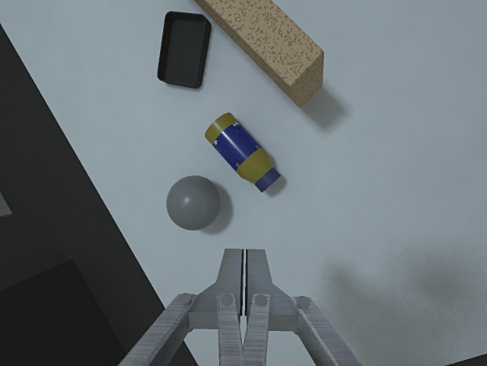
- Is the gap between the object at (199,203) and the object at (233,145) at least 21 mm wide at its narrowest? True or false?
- True.
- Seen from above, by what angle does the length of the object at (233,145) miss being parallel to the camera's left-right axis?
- 46°.
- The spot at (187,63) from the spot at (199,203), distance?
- 181 mm.
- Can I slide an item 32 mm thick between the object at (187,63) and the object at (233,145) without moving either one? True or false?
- True.
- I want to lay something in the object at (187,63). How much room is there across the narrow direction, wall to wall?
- 52 mm.
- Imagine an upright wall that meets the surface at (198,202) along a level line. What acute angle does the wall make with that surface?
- 53°.
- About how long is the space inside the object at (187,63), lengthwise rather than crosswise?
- 78 mm.
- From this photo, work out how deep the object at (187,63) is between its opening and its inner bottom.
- 15 mm.
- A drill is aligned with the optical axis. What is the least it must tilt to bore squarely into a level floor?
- 17°.
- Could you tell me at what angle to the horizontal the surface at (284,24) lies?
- 0°.
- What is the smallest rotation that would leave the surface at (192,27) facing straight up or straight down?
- 0°.
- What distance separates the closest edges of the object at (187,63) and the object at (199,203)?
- 109 mm.
